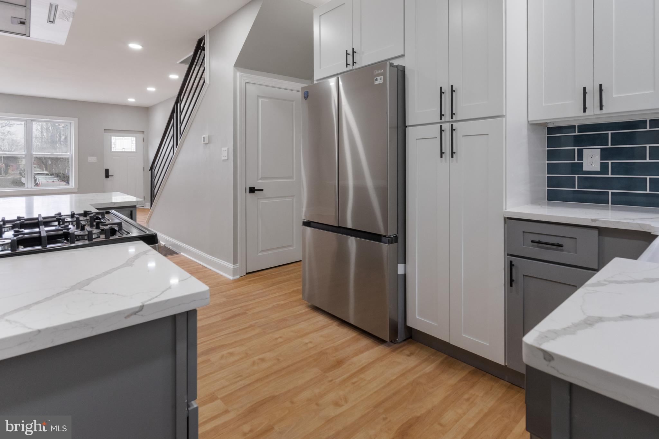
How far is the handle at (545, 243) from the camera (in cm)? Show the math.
Opposite edges: (530, 241), (563, 246)
Real size ≈ 16.2 cm
Apparent size = √((563 − 530)² + (246 − 241)²) = 33 px
Focal length ≈ 310 px
Distance = focal length × real size ÷ apparent size = 310 × 16.2 ÷ 33 = 152.2 cm
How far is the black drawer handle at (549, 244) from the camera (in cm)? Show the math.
Opposite edges: (530, 241), (563, 246)
Real size ≈ 16.2 cm
Apparent size = √((563 − 530)² + (246 − 241)²) = 33 px
Distance = focal length × real size ÷ apparent size = 310 × 16.2 ÷ 33 = 152.2 cm
